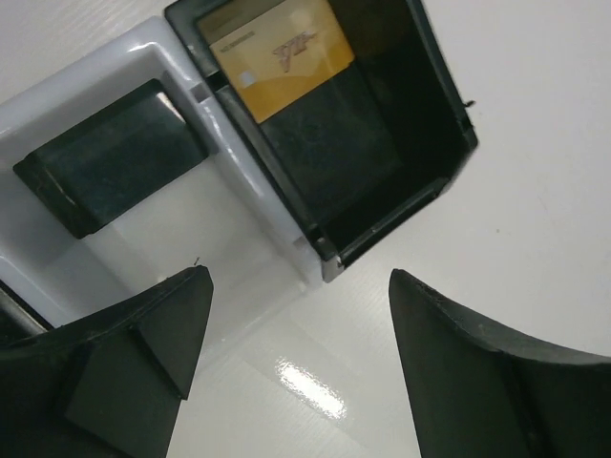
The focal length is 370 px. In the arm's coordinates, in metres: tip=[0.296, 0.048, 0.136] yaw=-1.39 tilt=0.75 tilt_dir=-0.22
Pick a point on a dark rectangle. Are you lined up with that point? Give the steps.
Dark rectangle: at (136, 145)
Going straight down, the gripper lands at: (241, 218)
Gap right in the picture ≈ -0.064 m
Gap up in the picture ≈ 0.051 m
Picture right, in the arm's axes = (cos(yaw), sin(yaw)) = (cos(-1.39), sin(-1.39)) = (0.180, -0.984)
Picture up, in the arm's axes = (-sin(yaw), cos(yaw)) = (0.984, 0.180)
Move = gap right × picture right + gap up × picture up = -0.064 × (0.180, -0.984) + 0.051 × (0.984, 0.180) = (0.039, 0.072) m
Goal = tip + move = (0.296, 0.048) + (0.039, 0.072) = (0.335, 0.120) m
Length of the move = √(0.039² + 0.072²) = 0.082 m
Lined up (within 0.02 m)? 0.082 ≥ 0.02, so no
